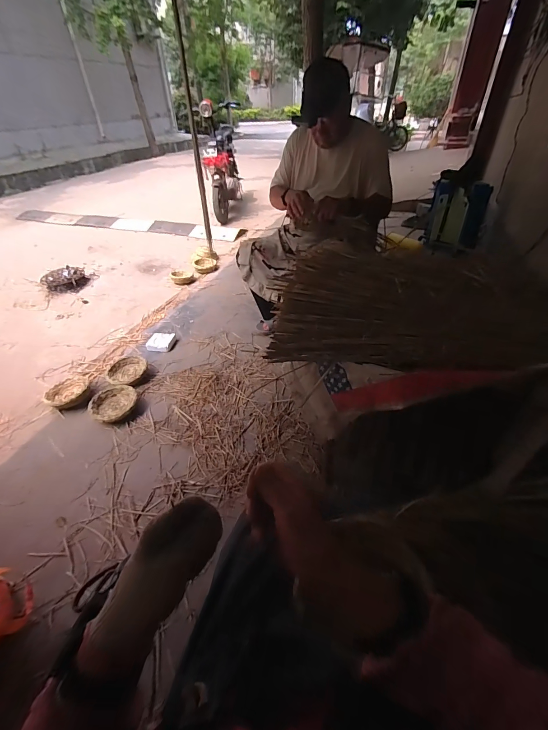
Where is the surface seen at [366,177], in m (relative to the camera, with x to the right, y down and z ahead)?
(0.419, -0.849, 1.450)

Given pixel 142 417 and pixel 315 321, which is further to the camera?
pixel 142 417

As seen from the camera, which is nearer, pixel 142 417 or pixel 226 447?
pixel 226 447

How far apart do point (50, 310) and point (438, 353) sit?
259.6 cm

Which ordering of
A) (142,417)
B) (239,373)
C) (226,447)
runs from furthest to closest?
(239,373) > (142,417) > (226,447)

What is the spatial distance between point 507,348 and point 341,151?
3.945 ft

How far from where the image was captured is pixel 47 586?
2.929 feet

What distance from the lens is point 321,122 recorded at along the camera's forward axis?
50.30 inches

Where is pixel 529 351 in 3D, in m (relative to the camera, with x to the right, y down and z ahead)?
(0.479, -0.025, 0.603)

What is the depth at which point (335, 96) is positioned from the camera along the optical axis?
124.7cm

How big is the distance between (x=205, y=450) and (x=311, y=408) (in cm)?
52.7

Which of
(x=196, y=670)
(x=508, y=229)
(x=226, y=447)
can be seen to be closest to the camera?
(x=196, y=670)

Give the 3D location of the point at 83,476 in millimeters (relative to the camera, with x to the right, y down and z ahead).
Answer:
(-695, 406, 1172)

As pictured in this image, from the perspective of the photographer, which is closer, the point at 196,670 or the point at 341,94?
the point at 196,670

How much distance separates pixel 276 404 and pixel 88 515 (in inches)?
29.93

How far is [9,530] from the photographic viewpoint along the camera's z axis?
3.364ft

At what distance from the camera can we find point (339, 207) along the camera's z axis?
141.1 cm

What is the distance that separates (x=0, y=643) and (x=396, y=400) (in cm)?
108.9

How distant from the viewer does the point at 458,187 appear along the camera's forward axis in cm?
216.2

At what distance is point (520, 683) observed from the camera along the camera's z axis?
0.247m

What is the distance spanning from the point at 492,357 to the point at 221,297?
5.787 feet

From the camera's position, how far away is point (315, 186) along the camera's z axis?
149.5 centimetres

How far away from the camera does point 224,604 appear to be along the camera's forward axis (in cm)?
44.9
